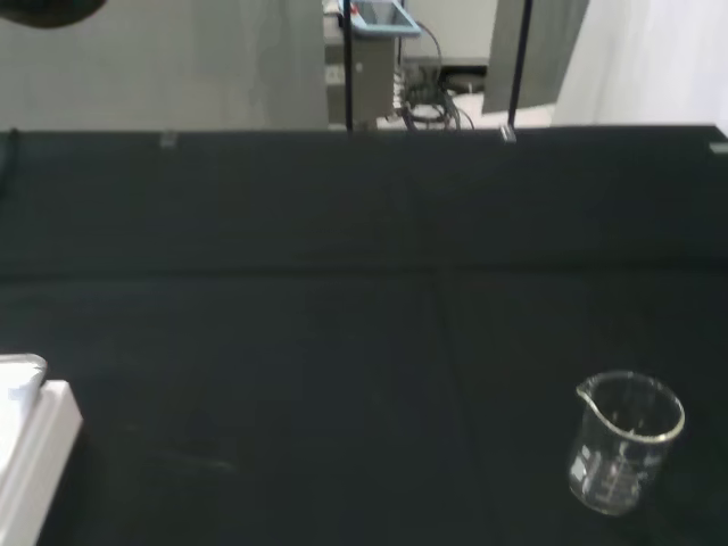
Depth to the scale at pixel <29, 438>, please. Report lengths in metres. 0.534 metres
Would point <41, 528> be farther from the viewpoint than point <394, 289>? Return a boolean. False
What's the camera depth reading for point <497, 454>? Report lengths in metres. 0.595 metres
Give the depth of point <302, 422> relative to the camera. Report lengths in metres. 0.617 metres
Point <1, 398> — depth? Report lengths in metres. 0.544 metres
